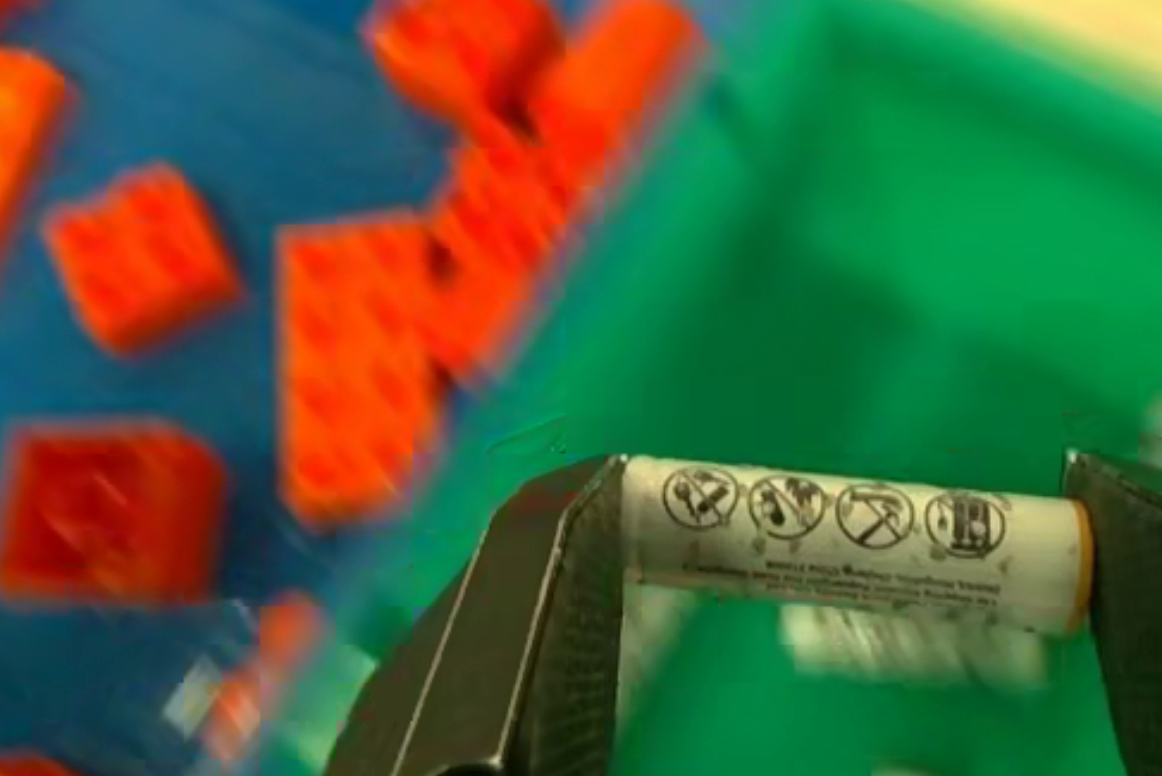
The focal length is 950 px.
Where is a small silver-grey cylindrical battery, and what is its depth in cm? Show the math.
Pixel: (757, 533)
Edge pixels: (624, 518), (1091, 570)
Size in the image = sqrt((1091 - 624)^2 + (570 - 518)^2) = 470 px
Physical size: about 4.7 cm
Depth = focal length * physical size / size in the image = 950 * 4.7 / 470 = 9.5 cm
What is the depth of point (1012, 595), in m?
0.093
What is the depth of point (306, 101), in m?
0.219
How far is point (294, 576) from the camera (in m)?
0.180
